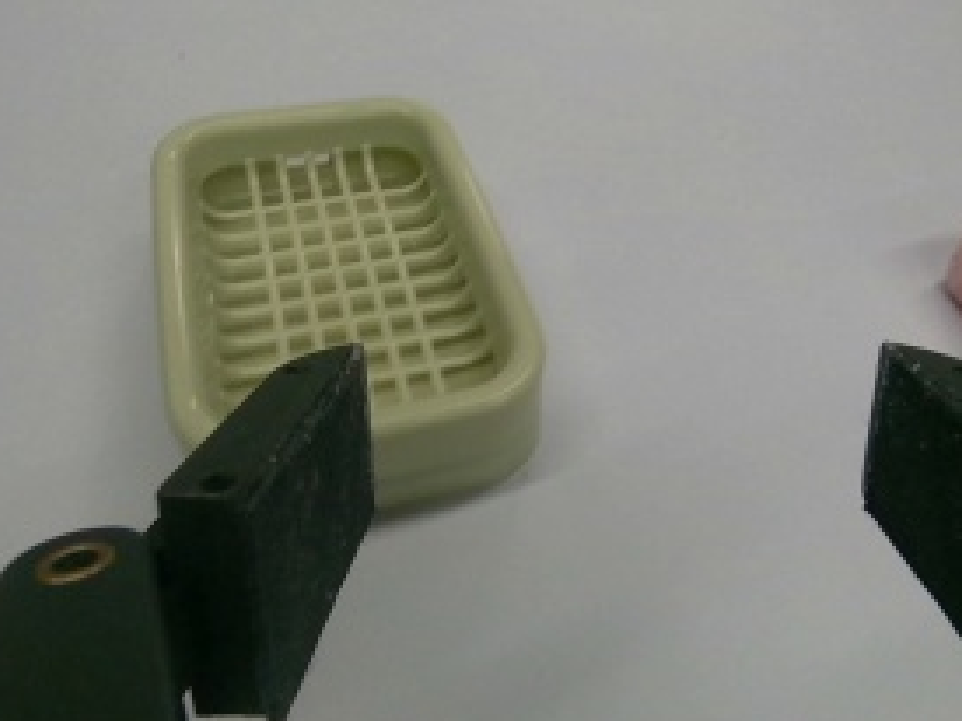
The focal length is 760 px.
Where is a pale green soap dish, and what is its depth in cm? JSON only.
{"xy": [341, 288], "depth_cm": 20.8}
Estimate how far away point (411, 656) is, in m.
0.165
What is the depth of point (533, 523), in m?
0.187
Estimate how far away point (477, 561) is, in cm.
18.0
